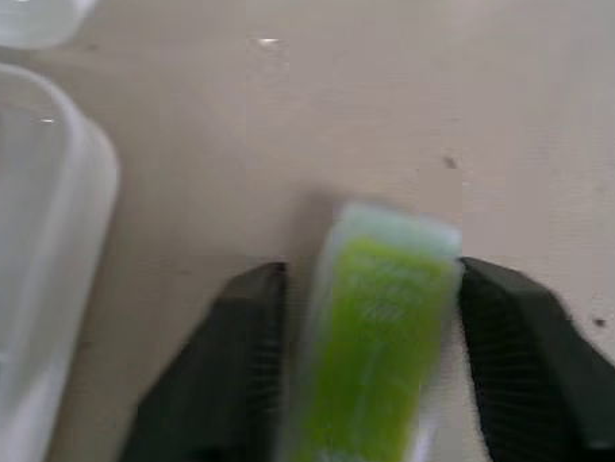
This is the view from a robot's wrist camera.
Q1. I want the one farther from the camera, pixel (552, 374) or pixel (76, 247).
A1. pixel (76, 247)

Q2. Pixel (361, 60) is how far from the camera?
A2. 11.1 cm

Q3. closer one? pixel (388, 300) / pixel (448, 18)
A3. pixel (388, 300)

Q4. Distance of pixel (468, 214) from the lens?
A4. 10.4 cm

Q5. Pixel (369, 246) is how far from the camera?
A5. 9.0 cm

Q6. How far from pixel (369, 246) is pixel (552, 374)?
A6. 3.6 cm

